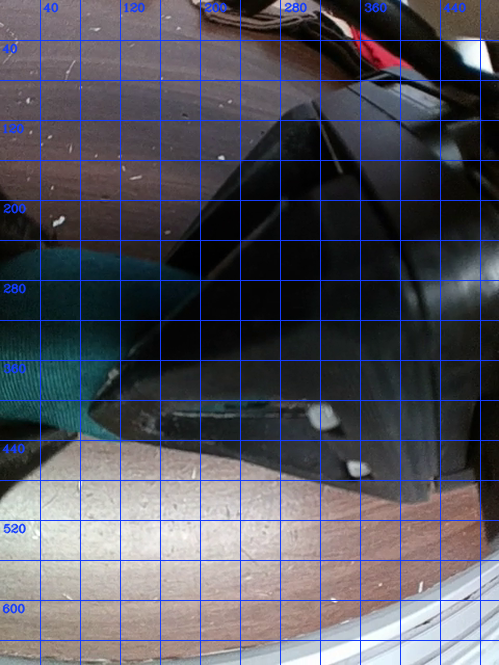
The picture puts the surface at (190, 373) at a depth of 4.6 cm.
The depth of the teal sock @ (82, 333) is 6.5 cm.
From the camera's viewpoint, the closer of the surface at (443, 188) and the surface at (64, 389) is the surface at (443, 188).
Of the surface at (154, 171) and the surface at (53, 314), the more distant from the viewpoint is the surface at (154, 171).
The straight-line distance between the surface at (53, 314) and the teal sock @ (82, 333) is 0.8 cm.
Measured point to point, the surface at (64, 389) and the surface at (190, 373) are 4.0 cm apart.
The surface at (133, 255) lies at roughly 11.4 cm from the camera.
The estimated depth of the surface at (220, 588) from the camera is 10.1 cm.
